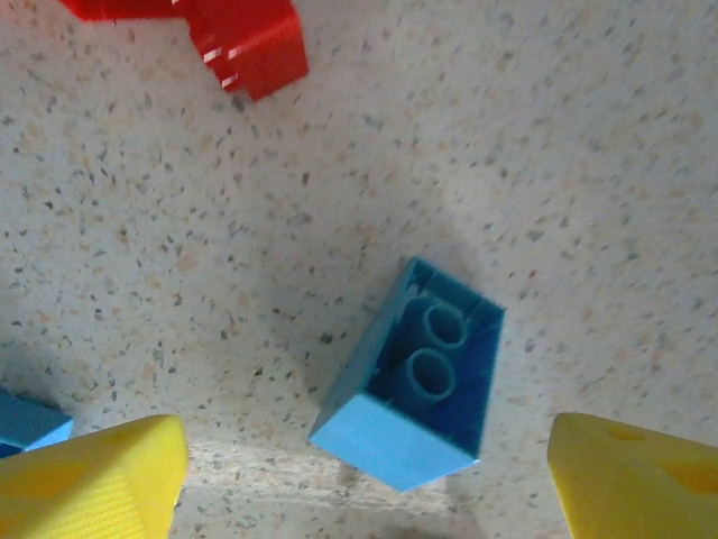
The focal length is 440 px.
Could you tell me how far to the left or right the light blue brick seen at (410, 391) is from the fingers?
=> Right by 1.0 centimetres.
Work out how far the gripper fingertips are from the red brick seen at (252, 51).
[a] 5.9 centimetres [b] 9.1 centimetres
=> [b] 9.1 centimetres
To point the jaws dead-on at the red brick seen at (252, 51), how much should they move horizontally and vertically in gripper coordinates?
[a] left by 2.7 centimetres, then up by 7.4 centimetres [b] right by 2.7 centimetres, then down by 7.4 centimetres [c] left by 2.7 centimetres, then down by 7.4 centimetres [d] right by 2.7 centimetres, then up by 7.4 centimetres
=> [a] left by 2.7 centimetres, then up by 7.4 centimetres
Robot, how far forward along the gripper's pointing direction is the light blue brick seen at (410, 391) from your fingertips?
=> 1.2 centimetres.
